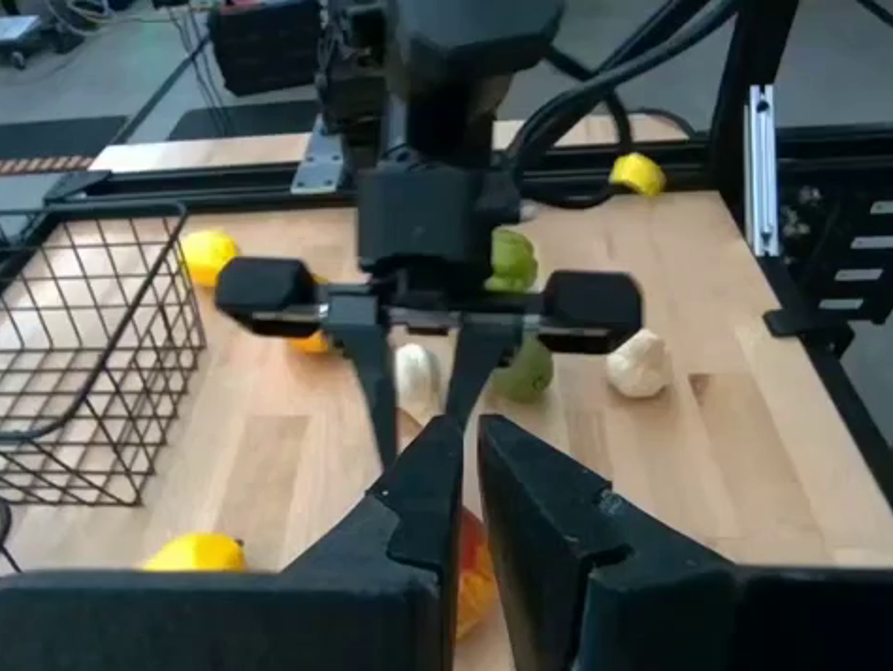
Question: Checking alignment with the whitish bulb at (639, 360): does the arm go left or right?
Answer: Right

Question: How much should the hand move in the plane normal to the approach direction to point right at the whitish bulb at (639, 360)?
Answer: 5.9 inches to the right, then 4.0 inches down

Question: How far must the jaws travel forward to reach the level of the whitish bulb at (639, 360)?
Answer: 11.9 inches

